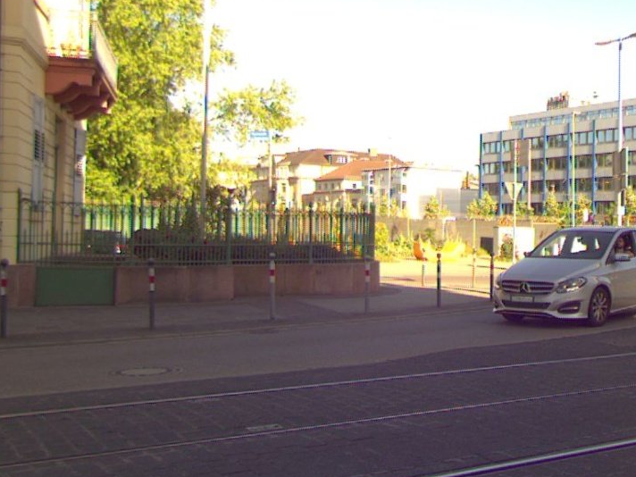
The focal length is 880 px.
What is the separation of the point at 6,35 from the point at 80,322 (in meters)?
5.23

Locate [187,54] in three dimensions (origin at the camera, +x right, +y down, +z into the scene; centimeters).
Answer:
(-756, -1046, 5327)

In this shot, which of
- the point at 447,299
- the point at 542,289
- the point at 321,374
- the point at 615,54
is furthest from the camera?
the point at 615,54

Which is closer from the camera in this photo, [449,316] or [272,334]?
[272,334]

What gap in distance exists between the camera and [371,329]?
40.2 ft

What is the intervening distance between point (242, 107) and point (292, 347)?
52267 millimetres

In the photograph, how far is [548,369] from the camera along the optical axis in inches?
330

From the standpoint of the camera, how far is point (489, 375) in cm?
798

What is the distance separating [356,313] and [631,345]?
17.3ft

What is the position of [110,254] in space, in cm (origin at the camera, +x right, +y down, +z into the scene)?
(-362, 26, 1617)

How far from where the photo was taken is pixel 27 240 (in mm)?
16405

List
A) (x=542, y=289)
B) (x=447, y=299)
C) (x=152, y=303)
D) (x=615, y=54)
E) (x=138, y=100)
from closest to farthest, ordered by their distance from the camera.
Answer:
(x=542, y=289) → (x=152, y=303) → (x=447, y=299) → (x=615, y=54) → (x=138, y=100)

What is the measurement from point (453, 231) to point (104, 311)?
42.0 meters

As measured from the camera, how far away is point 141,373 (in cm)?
836

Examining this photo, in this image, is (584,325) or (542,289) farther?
(542,289)

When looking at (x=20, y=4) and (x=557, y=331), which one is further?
(x=20, y=4)

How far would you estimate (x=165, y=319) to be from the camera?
13.3 meters

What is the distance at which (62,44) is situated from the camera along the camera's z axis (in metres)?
18.1

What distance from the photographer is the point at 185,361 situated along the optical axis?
9392 millimetres

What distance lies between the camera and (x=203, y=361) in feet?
31.0

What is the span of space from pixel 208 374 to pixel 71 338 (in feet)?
13.1

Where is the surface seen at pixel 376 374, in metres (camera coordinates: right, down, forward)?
(0.56, 1.22, 8.17)

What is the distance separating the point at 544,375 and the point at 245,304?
7.92 m
